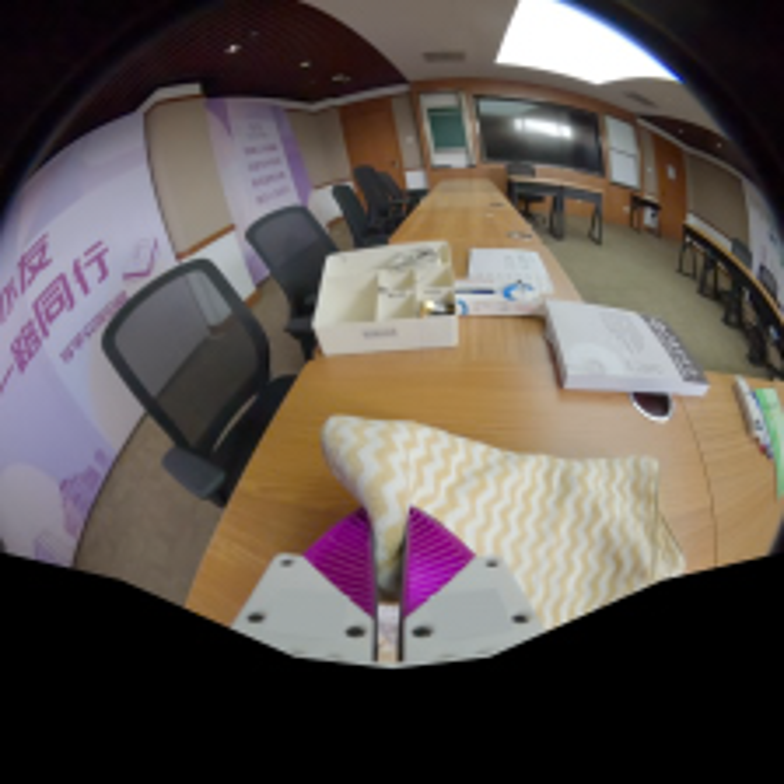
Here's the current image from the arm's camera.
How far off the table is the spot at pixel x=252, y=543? Its height is 0.0 cm.
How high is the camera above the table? The camera is at 27.2 cm.
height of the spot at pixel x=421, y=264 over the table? Its height is 9.3 cm.
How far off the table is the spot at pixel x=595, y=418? It's 0.0 cm up.
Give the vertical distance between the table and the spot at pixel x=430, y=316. Its height is 4.6 cm.
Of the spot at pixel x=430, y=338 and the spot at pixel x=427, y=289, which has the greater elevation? It's the spot at pixel x=427, y=289.
